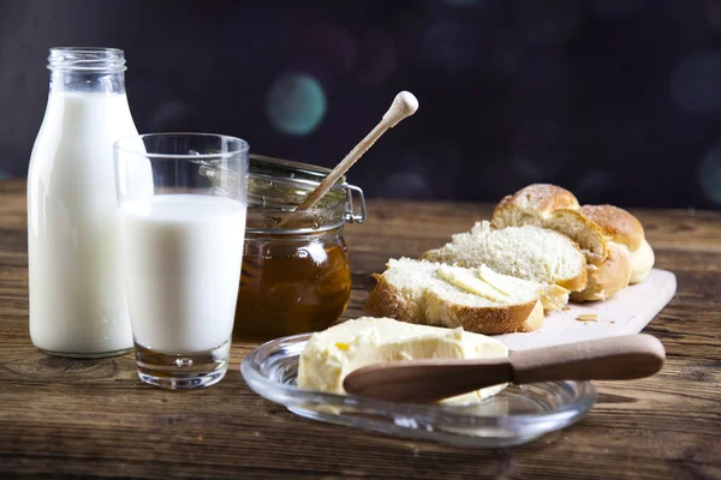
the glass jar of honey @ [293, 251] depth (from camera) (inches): 31.2
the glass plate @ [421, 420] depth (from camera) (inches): 25.4
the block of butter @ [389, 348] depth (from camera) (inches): 27.0
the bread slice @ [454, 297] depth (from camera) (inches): 32.9
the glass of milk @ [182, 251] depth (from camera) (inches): 27.1
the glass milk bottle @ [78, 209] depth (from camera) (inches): 28.8
